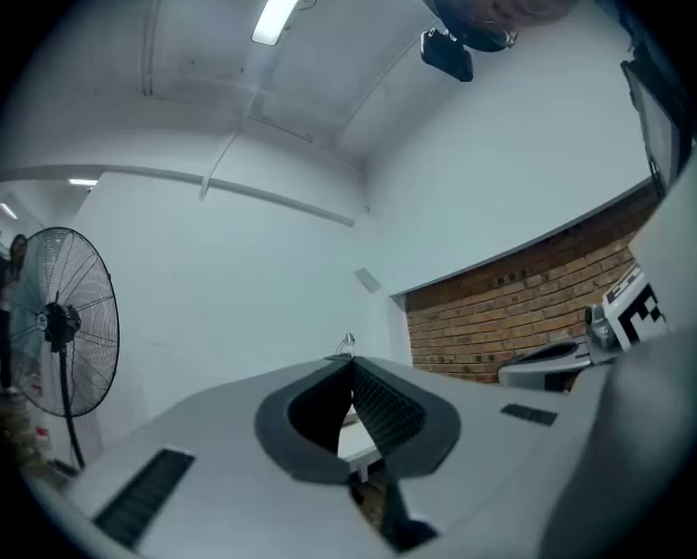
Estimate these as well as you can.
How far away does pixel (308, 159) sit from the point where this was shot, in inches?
56.1
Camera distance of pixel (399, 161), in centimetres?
135.8
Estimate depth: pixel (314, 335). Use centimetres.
102.3
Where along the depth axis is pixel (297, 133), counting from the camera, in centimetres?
143.4
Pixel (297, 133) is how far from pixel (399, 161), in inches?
44.5
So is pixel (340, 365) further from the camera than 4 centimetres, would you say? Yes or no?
yes
